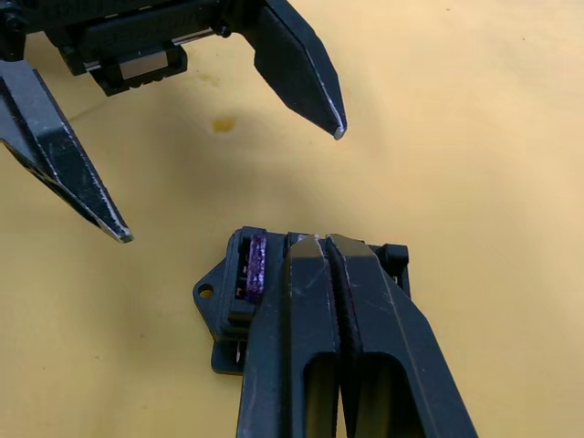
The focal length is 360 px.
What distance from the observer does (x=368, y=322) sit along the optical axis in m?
0.063

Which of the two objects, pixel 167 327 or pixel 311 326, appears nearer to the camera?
pixel 311 326

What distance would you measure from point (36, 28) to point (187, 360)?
113 millimetres

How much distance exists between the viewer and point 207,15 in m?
0.135

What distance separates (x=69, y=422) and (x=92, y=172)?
0.246 feet

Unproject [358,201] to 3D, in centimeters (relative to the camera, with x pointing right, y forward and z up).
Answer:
(2.9, 16.6, 0.7)

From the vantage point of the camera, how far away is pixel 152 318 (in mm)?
125

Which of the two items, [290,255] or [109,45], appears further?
[109,45]

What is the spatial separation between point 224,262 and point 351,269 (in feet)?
0.238

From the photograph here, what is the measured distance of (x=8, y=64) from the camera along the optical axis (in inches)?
3.60

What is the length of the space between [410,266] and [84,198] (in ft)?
0.396

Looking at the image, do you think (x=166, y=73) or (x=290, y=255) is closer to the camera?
(x=290, y=255)

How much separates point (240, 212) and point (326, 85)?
0.203 ft

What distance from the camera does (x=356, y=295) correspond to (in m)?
0.068

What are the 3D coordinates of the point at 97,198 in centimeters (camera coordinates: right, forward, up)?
(-5.0, 9.0, 0.5)

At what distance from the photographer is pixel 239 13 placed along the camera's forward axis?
5.47 inches

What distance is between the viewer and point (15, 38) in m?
0.098

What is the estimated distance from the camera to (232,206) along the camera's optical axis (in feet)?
0.502

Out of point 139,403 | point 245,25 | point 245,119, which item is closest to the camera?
point 139,403

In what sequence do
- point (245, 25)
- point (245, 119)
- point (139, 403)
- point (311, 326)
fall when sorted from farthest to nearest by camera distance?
1. point (245, 119)
2. point (245, 25)
3. point (139, 403)
4. point (311, 326)

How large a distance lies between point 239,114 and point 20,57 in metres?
0.097

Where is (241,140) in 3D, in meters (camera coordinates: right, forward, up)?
(-0.026, 0.172, 0.036)

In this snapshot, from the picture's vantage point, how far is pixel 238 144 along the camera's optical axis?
0.171 metres
